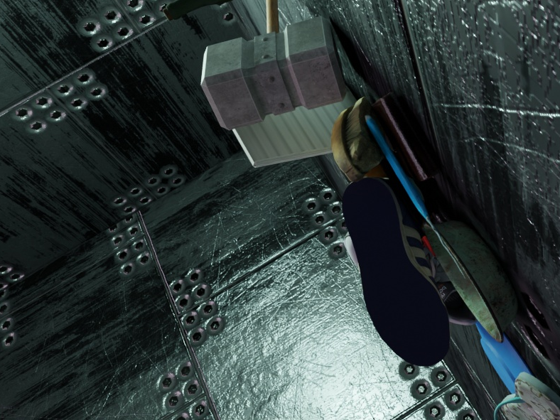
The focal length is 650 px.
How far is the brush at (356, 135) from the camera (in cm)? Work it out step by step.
Opposite edges: (361, 97), (382, 178)
Real span parallel to the image plane ≈ 9.9 cm
Span in the image = √((382 - 361)² + (178 - 97)²) = 84 px
Depth = focal length × real span / span in the image = 650 × 9.9 / 84 = 76.6 cm
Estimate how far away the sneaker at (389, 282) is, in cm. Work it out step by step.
Opposite edges: (368, 177), (424, 365)
Real span parallel to the image plane ≈ 24.5 cm
Span in the image = √((424 - 368)² + (365 - 177)²) = 196 px
Depth = focal length × real span / span in the image = 650 × 24.5 / 196 = 81.2 cm
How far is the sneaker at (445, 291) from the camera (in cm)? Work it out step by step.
Opposite edges: (343, 241), (477, 322)
Real span parallel to the image plane ≈ 22.6 cm
Span in the image = √((477 - 343)² + (322 - 241)²) = 157 px
Depth = focal length × real span / span in the image = 650 × 22.6 / 157 = 93.6 cm
